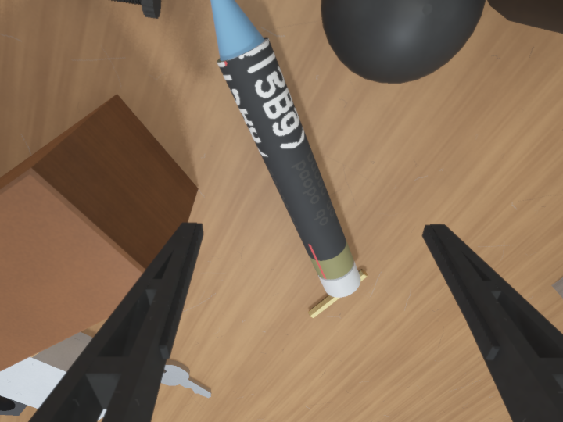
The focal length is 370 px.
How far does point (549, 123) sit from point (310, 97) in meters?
0.089

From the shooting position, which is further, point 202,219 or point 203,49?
point 202,219

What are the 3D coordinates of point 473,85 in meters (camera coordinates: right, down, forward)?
(0.066, -0.043, 0.126)

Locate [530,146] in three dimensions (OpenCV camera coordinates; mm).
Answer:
(95, -25, 139)

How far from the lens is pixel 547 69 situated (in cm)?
12.4

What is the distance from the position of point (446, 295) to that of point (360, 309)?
0.142 ft

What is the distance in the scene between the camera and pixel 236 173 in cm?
14.2

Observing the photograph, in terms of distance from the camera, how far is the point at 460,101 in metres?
0.129

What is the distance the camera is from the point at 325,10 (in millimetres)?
90

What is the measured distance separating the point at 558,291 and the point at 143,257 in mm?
192

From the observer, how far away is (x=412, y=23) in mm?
79

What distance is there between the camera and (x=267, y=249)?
0.164 m

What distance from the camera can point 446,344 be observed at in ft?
0.679

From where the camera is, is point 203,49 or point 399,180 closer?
point 203,49

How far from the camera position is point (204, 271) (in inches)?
6.72

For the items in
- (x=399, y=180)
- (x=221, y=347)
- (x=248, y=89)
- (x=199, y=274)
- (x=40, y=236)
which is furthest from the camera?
(x=221, y=347)

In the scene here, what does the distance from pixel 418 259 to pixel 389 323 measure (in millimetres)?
46
